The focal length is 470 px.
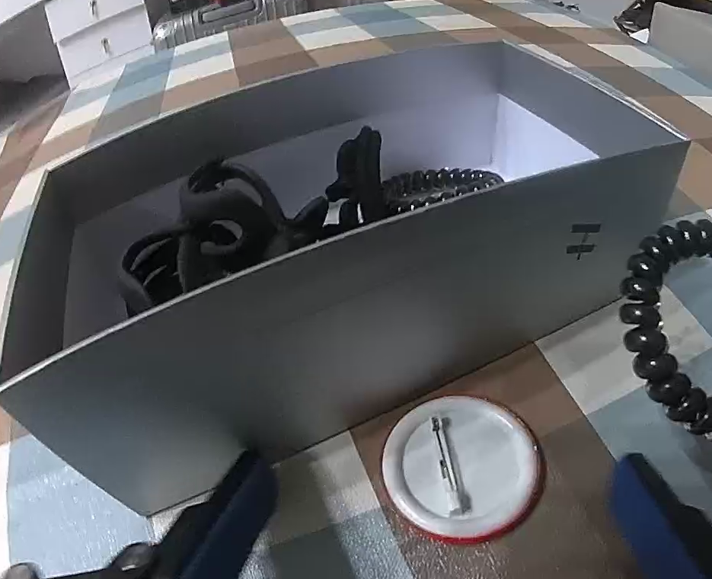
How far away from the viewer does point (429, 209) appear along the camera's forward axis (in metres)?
0.087

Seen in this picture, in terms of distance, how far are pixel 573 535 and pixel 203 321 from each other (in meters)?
0.100

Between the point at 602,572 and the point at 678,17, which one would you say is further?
the point at 678,17

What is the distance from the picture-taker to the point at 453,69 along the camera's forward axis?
0.172m

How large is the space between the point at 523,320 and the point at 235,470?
0.088m

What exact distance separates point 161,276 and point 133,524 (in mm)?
71

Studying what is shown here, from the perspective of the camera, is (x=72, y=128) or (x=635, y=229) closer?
(x=635, y=229)

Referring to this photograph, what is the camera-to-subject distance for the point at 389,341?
10.8cm

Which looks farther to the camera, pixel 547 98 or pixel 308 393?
pixel 547 98

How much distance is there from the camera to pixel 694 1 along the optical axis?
1014 mm

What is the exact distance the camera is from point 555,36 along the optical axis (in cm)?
38.9

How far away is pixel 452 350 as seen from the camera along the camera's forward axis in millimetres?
123

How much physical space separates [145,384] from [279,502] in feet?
0.173

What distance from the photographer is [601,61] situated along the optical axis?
33.5cm

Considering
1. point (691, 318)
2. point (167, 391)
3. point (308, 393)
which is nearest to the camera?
point (167, 391)

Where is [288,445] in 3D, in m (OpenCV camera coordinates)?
(-0.019, 0.041, 0.119)

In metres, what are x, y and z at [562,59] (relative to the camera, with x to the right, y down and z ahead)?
(0.164, -0.202, 0.337)

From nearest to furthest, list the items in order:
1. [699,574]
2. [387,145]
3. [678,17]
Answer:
[699,574] → [387,145] → [678,17]

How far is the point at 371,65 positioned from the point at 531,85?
63 millimetres

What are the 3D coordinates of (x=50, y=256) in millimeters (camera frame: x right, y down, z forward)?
(-94, -12, 120)

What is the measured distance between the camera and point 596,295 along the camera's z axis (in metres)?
0.139

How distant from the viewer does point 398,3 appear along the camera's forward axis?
19.99 inches

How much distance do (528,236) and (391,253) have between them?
0.037 metres
